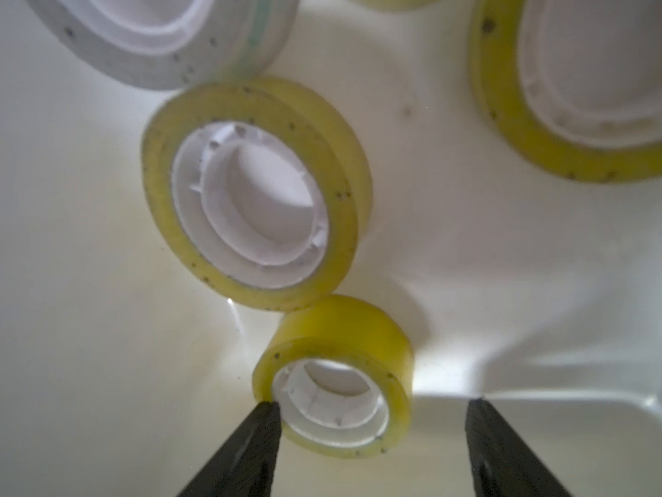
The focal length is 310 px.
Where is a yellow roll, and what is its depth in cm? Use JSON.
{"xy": [264, 238], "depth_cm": 7.9}
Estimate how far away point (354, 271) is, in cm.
8.9
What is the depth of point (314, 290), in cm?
7.3
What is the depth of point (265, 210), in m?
0.080
